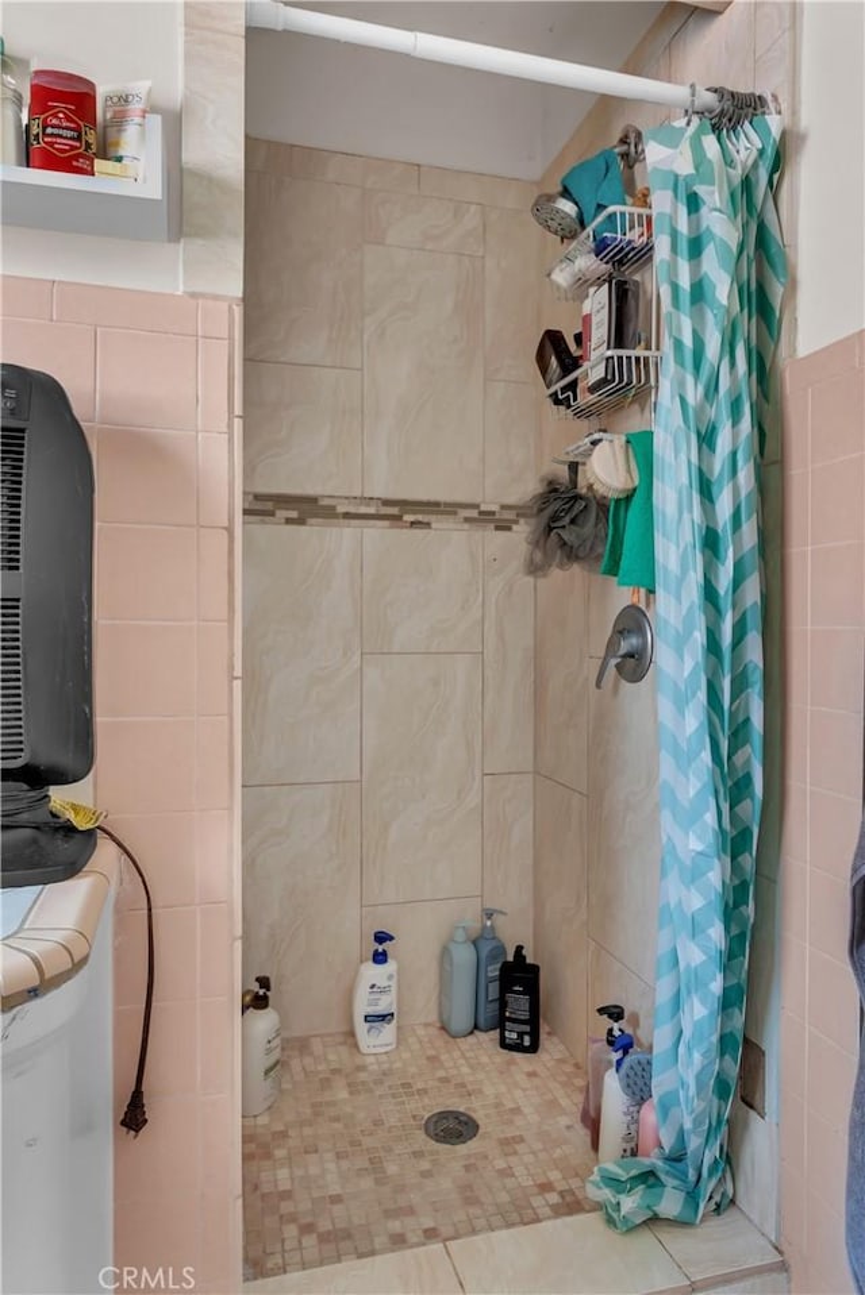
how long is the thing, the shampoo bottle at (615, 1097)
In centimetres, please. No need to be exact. about 27 centimetres
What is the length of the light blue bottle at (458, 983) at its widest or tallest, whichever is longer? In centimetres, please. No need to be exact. about 26 centimetres
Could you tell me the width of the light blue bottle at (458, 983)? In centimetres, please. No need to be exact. about 8 centimetres
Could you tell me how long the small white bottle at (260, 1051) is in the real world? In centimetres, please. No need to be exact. about 27 centimetres
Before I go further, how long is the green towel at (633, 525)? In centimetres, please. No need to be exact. about 27 centimetres
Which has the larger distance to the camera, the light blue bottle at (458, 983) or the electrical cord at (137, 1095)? the light blue bottle
